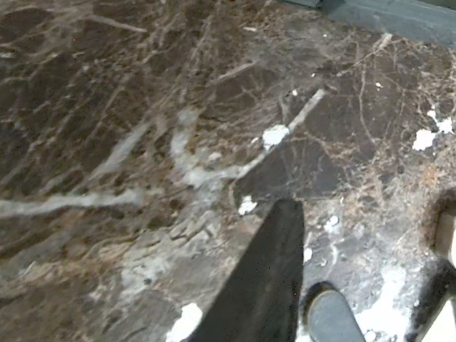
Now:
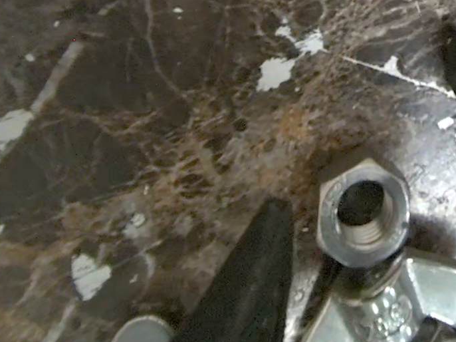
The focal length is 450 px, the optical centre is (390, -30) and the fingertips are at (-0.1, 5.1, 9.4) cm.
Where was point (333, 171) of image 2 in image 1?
[454, 213]
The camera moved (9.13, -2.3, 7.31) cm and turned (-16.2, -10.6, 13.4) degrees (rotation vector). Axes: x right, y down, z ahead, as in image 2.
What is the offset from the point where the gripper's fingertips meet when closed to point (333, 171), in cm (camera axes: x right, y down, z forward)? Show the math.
In image 1: (454, 213)
Lens distortion: small
Corrected for the turn = (454, 213) rotated by (16.2, 10.6, -13.4) degrees = (570, 47)
Parallax in x = 570 - 333 = 237 px
Pixels from centre = 570 - 390 = 180 px
Depth = (focal length * move right - pixels from centre * move ahead) / parallax = (450 * 9.13 - 180 * 7.31) / 237 = (4108.5 - 1315.8) / 237 = 2792.7 / 237 = 11.8 cm
Right of the camera ≈ -1.5 cm
Down from the camera ≈ 4.9 cm
From the fingertips = (right, down, depth) - fingertips = (-1.5, 4.9, 11.8) - (-0.1, 5.1, 9.4) = (-1.4, -0.2, 2.4) cm
If I closed now, would that point be between the fingertips? no
